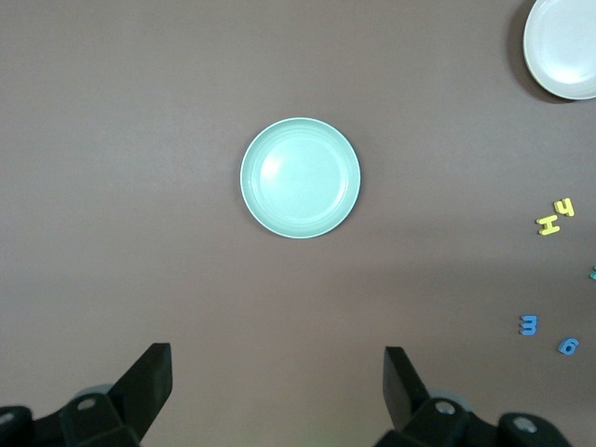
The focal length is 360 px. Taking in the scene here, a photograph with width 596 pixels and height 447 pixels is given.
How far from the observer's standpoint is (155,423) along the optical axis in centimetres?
68.3

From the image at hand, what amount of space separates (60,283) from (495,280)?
31.09 inches

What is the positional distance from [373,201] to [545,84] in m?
0.337

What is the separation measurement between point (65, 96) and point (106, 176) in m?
0.148

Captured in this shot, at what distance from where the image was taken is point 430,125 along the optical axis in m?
0.616

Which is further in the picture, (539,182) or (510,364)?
(510,364)

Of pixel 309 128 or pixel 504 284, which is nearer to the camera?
pixel 309 128

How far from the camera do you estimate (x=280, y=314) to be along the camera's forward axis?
0.657 metres

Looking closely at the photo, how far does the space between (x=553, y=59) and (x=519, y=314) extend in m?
0.445

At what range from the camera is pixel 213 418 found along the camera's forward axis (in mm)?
683

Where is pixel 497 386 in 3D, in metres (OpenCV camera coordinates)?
(0.372, 0.300, 0.677)

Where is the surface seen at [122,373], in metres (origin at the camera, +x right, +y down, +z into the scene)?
(-0.334, 0.274, 0.670)

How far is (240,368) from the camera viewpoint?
2.198ft

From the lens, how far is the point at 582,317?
2.165 ft

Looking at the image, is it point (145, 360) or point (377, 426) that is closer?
point (145, 360)

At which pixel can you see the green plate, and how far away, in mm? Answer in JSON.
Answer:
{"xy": [300, 177], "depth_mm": 620}

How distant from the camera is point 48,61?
1.973ft

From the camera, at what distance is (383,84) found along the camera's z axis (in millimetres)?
607
